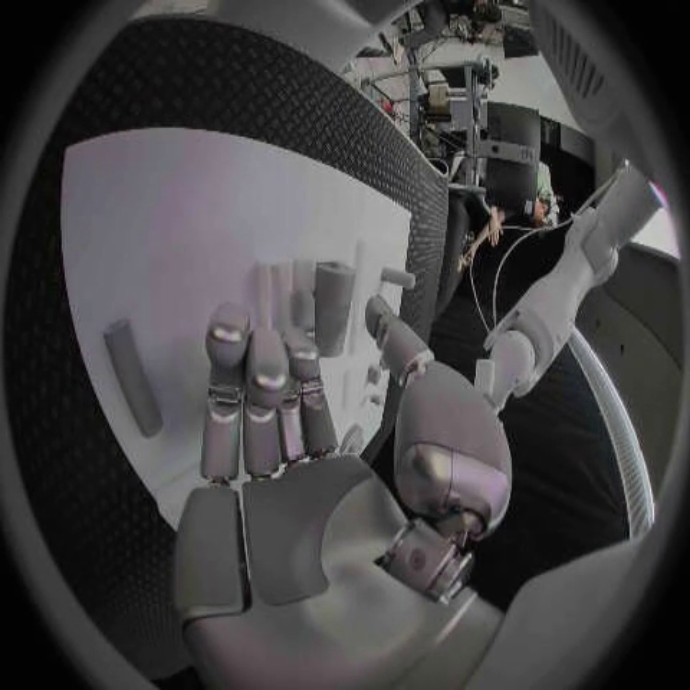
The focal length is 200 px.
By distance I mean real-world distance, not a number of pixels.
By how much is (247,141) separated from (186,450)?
164 mm

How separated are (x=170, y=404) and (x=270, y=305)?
85 mm

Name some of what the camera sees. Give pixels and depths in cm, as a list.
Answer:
- grey peg (331, 306): 14.0 cm

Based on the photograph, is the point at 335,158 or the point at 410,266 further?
the point at 410,266

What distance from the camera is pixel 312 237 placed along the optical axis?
143mm

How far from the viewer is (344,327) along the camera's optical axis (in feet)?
0.50

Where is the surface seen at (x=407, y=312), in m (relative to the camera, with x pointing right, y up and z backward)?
(0.141, 0.052, -0.383)

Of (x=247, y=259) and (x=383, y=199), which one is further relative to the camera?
(x=383, y=199)

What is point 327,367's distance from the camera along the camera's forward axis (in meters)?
0.20

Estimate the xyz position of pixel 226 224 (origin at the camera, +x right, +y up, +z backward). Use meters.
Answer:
(-0.065, 0.054, -0.091)

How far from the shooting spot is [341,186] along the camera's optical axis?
150 millimetres

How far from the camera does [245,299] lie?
11.3 cm

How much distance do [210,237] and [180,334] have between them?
4.6 cm

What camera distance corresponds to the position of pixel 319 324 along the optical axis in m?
0.15

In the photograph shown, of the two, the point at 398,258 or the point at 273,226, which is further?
the point at 398,258

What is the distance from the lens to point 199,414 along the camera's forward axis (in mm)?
103

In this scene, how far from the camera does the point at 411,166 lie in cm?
25.6

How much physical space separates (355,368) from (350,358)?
24 millimetres
